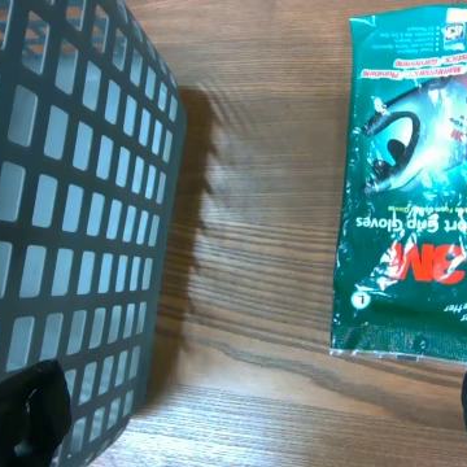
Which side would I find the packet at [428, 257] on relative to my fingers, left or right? right
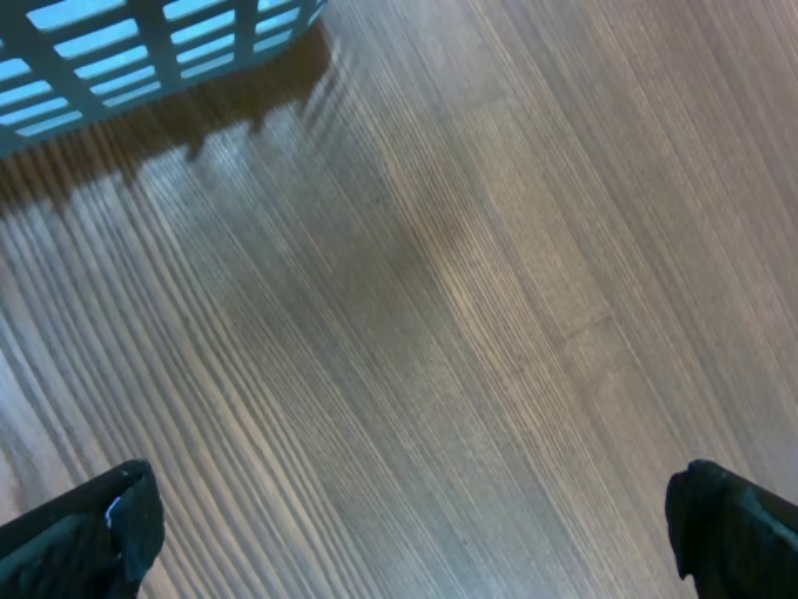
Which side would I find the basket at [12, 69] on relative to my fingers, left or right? left
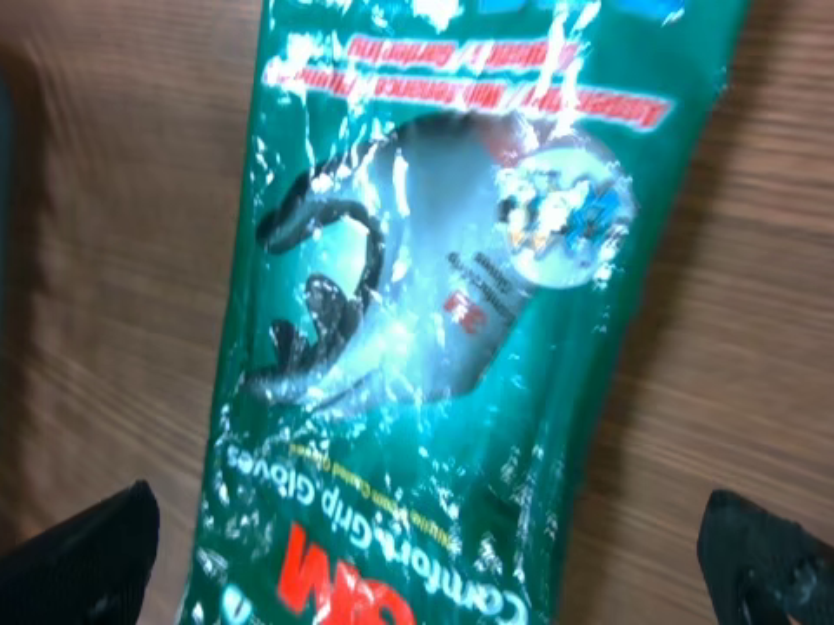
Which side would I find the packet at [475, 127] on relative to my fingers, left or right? right
